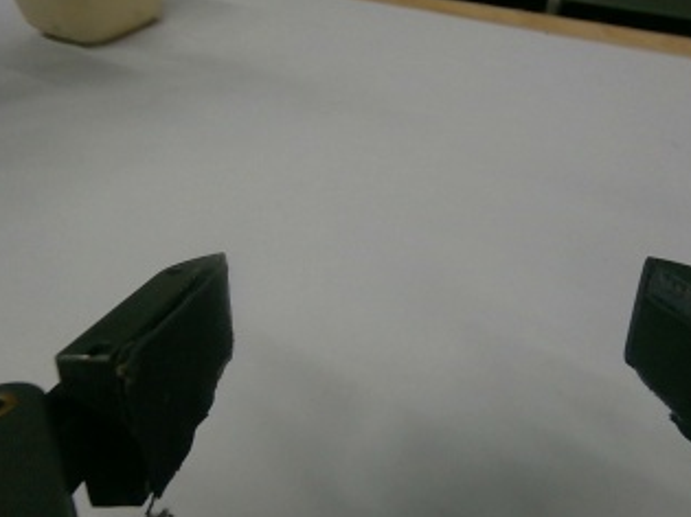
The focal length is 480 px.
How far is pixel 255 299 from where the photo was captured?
193 millimetres

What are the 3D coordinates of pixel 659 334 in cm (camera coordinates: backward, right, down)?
(-8.0, 5.5, 1.3)

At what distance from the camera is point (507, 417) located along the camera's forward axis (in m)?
0.150

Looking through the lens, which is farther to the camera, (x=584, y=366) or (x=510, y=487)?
(x=584, y=366)

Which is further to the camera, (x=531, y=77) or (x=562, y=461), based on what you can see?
(x=531, y=77)

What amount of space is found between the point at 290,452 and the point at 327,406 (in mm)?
18

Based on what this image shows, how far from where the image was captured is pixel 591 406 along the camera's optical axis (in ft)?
0.491

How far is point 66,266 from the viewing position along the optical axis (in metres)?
0.214

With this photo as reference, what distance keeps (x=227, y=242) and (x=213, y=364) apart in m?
0.138

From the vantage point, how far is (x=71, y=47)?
381mm

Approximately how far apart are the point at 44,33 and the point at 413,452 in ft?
1.443

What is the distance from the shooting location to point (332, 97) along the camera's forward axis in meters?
0.303

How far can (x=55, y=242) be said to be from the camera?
0.225 m

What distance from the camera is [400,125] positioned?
0.901 ft

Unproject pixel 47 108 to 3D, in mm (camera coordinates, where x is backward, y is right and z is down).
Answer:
(-314, -188, -95)

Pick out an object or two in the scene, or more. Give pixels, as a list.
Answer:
- cup (86, 16)

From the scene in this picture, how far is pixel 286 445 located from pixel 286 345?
3.7cm

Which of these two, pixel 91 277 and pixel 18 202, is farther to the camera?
pixel 18 202
